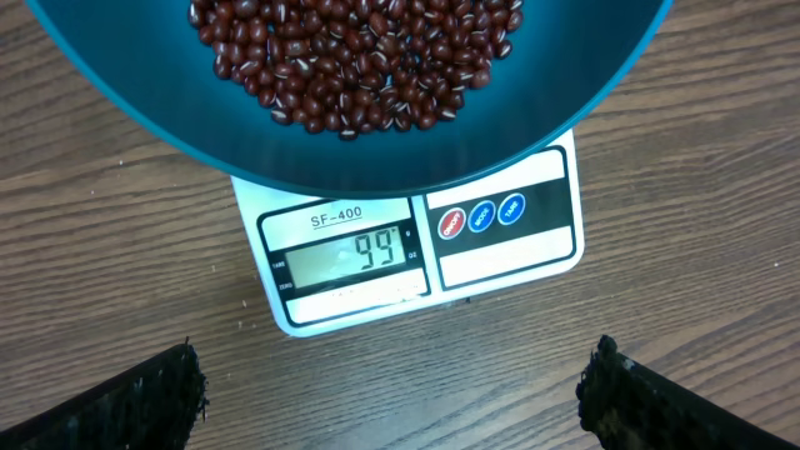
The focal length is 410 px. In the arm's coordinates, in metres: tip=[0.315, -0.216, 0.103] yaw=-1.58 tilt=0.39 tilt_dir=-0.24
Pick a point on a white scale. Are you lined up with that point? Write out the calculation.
White scale: at (365, 260)
Spot straight below the gripper: (381, 283)
Gap right in the image ≈ -0.007 m
Gap up in the image ≈ 0.011 m
Image right, in the arm's axes = (cos(yaw), sin(yaw)) = (cos(-1.58), sin(-1.58)) = (-0.009, -1.000)
Image up, in the arm's axes = (-sin(yaw), cos(yaw)) = (1.000, -0.009)
Move = gap right * image right + gap up * image up = -0.007 * (-0.009, -1.000) + 0.011 * (1.000, -0.009) = (0.011, 0.007) m
Target = tip + move = (0.315, -0.216) + (0.011, 0.007) = (0.326, -0.209) m
Distance to move = sqrt(0.011^2 + 0.007^2) = 0.013 m
Lined up (within 0.02 m)? 0.013 < 0.02, so yes
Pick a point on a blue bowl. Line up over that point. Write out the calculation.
Blue bowl: at (129, 41)
Spot straight below the gripper: (381, 283)
Gap right in the image ≈ -0.073 m
Gap up in the image ≈ 0.082 m
Image right, in the arm's axes = (cos(yaw), sin(yaw)) = (cos(-1.58), sin(-1.58)) = (-0.009, -1.000)
Image up, in the arm's axes = (-sin(yaw), cos(yaw)) = (1.000, -0.009)
Move = gap right * image right + gap up * image up = -0.073 * (-0.009, -1.000) + 0.082 * (1.000, -0.009) = (0.083, 0.072) m
Target = tip + move = (0.315, -0.216) + (0.083, 0.072) = (0.398, -0.144) m
Distance to move = sqrt(0.083^2 + 0.072^2) = 0.110 m
Lined up before moving (within 0.02 m)? 0.110 >= 0.02, so no
